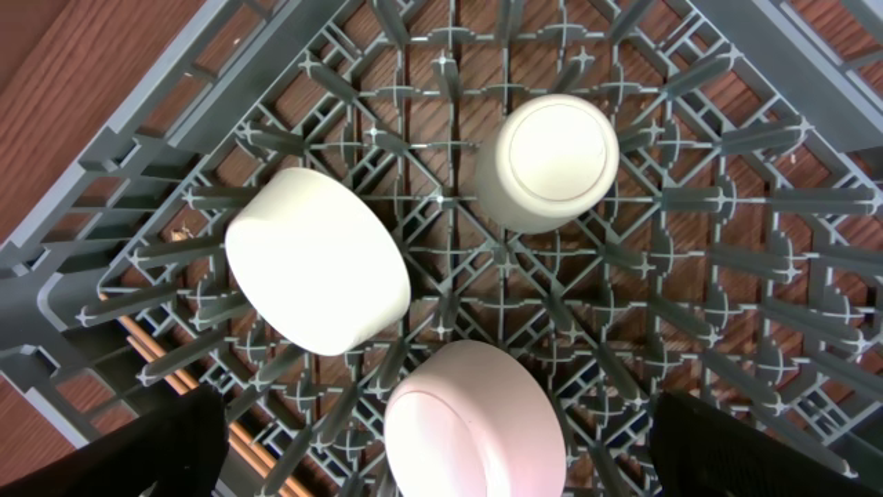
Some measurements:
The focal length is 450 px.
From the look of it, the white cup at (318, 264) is 9.1 inches from the camera.
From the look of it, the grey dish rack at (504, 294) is 13.3 inches from the camera.
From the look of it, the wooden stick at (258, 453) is 13.9 inches from the camera.
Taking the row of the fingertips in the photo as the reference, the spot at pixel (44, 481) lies below it.
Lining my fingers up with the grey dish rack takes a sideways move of 1.9 inches right.
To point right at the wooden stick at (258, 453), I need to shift 5.6 inches left and 8.8 inches down.
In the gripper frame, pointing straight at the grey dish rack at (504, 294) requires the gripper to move down.
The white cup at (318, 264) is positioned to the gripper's left.
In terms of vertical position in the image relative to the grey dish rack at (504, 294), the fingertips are further down.
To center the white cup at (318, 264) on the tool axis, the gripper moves 2.5 inches left and 1.3 inches down.
